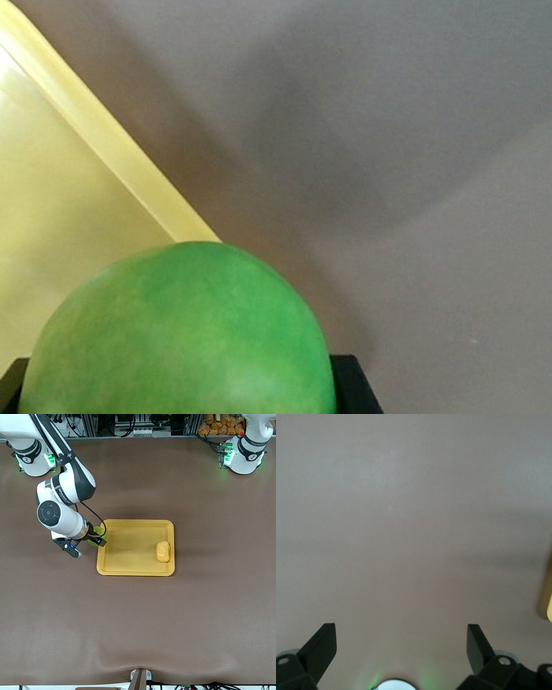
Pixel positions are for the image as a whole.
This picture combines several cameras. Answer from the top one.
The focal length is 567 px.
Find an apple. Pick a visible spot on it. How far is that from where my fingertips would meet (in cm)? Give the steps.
Where the fingertips would meet: at (186, 373), depth ≈ 16.4 cm
Apple: at (176, 385), depth ≈ 11.5 cm
Forward = object depth - fingertip depth = 11.5 - 16.4 = -4.9 cm
Right of the fingertips ≈ 0.1 cm
Down from the fingertips ≈ -1.5 cm
Straight-line distance = √(forward² + right² + down²) = √((-4.9)² + 0.1² + (-1.5)²) = 5.1 cm
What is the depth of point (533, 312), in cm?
26.7
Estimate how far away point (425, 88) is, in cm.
22.7
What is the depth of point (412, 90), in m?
0.23
